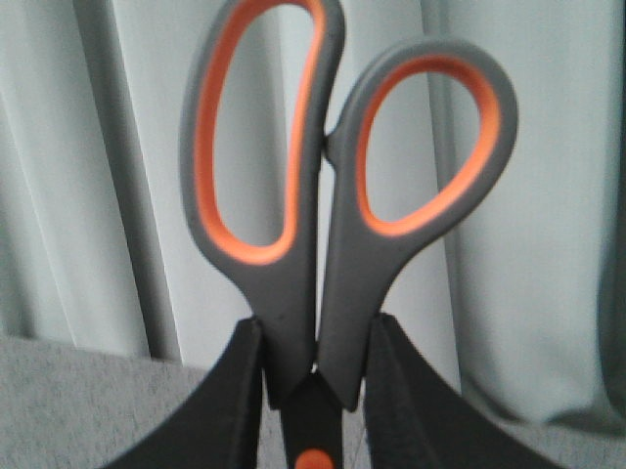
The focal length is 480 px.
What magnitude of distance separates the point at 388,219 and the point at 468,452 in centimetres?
28.5

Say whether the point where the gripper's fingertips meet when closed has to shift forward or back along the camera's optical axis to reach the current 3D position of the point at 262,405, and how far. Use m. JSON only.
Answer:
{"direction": "back", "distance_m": 0.020}

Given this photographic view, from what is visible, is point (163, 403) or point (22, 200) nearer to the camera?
point (163, 403)

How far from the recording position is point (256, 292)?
0.342ft

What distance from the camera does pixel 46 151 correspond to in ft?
1.321

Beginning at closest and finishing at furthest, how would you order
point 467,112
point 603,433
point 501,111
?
point 501,111 → point 467,112 → point 603,433

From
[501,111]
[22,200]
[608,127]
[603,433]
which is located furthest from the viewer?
[22,200]

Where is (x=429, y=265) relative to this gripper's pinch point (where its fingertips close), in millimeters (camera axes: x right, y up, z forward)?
(84, 1, 243)

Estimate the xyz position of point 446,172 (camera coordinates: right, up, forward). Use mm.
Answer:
(96, 38, 353)

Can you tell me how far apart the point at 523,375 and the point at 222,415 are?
38.6 centimetres

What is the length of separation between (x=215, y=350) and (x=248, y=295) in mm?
357

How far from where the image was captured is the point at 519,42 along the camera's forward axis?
305 mm

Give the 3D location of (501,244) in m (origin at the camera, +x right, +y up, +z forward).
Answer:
(0.139, -0.015, 0.362)

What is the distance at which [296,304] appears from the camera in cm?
10.5

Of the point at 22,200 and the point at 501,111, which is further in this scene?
the point at 22,200

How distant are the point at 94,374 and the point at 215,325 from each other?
0.117 m

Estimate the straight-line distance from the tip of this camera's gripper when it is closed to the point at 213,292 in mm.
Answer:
316

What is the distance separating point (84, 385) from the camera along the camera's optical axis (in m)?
0.420

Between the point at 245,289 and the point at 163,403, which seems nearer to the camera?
the point at 245,289

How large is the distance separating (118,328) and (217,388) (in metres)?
0.422

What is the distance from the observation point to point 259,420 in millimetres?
95

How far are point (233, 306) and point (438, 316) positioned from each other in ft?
0.574

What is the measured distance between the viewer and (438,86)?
0.336 metres

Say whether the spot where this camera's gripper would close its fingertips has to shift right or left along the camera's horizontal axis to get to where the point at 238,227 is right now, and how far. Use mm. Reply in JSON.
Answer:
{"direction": "left", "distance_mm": 67}

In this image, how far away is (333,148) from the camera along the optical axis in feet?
0.335

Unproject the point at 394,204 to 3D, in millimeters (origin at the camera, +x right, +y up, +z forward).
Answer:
(56, 14, 341)

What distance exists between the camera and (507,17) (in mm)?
304
